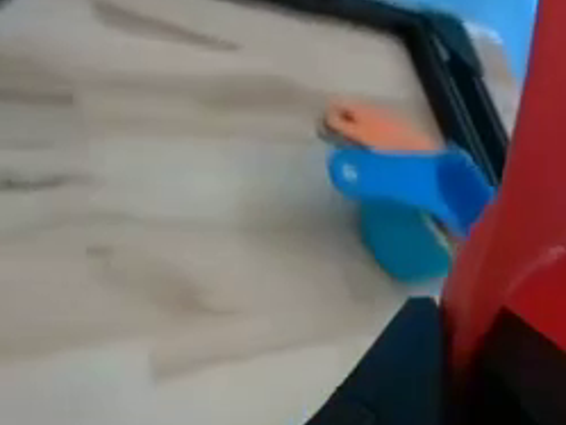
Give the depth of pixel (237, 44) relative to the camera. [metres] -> Roughly 0.507 m.
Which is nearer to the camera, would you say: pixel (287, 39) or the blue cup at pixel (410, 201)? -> The blue cup at pixel (410, 201).
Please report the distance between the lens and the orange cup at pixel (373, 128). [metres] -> Roughly 0.469 m.
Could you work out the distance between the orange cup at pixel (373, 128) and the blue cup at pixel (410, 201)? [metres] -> Roughly 0.060 m.
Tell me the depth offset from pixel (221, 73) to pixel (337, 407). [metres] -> Roughly -0.413 m.
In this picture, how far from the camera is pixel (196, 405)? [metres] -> Roughly 0.365 m.
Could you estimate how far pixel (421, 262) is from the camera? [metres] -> Roughly 0.480 m.
